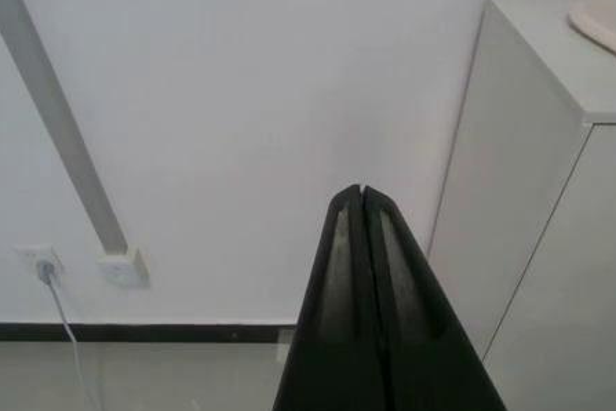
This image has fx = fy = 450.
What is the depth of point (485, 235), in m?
0.513
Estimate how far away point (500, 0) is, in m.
0.477
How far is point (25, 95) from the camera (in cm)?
57.5
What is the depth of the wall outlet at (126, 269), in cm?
80.1
